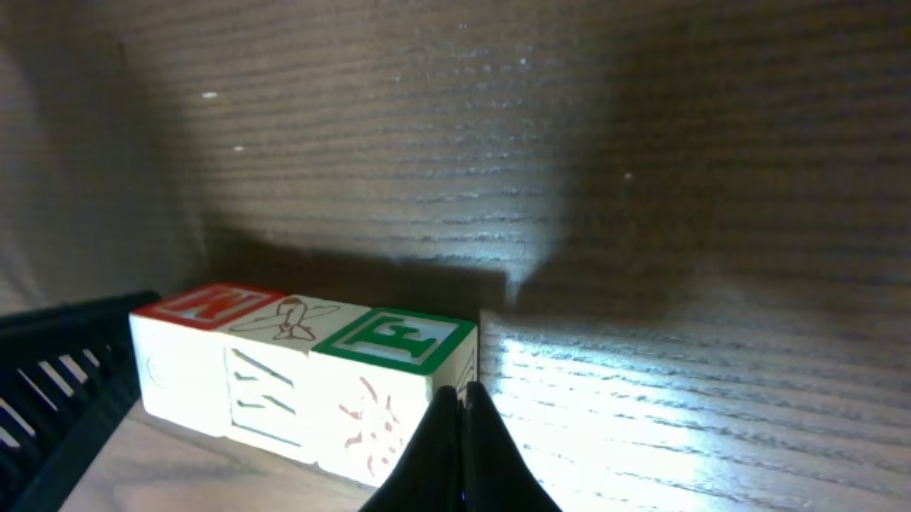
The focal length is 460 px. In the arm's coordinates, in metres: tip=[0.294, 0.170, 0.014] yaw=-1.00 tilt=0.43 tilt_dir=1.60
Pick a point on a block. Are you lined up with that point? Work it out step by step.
Block: at (403, 353)
Where the gripper would land: (487, 371)
Gap right in the image ≈ -0.013 m
Gap up in the image ≈ 0.012 m
Image right, in the arm's axes = (cos(yaw), sin(yaw)) = (cos(-1.00), sin(-1.00)) = (0.540, -0.841)
Image up, in the arm's axes = (-sin(yaw), cos(yaw)) = (0.841, 0.540)
Move = gap right × image right + gap up × image up = -0.013 × (0.540, -0.841) + 0.012 × (0.841, 0.540) = (0.003, 0.017) m
New position = tip + move = (0.294, 0.170) + (0.003, 0.017) = (0.297, 0.187) m
Distance to move = √(0.003² + 0.017²) = 0.017 m
Lined up (within 0.02 m)? 0.017 < 0.02, so yes
